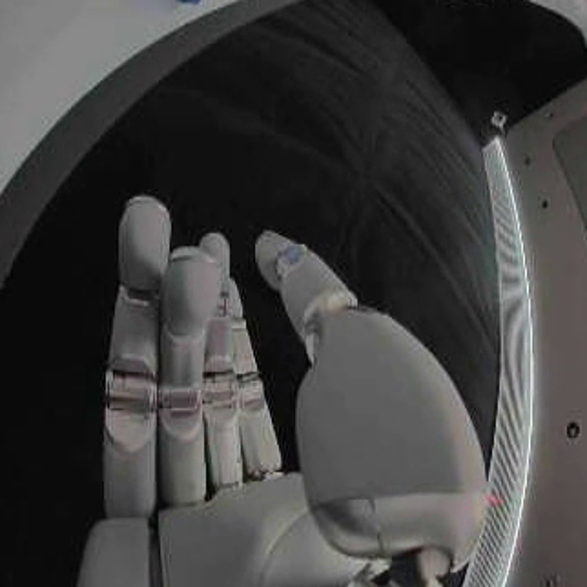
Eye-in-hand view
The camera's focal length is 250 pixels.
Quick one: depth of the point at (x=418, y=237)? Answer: ~3.3 feet
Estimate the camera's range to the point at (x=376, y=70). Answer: ~4.2 feet
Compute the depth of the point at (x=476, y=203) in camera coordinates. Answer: ~5.2 feet
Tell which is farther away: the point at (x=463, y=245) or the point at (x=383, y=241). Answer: The point at (x=463, y=245)
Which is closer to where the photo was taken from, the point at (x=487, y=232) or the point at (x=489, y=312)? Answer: The point at (x=489, y=312)
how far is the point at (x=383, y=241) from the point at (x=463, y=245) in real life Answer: ~2.6 feet
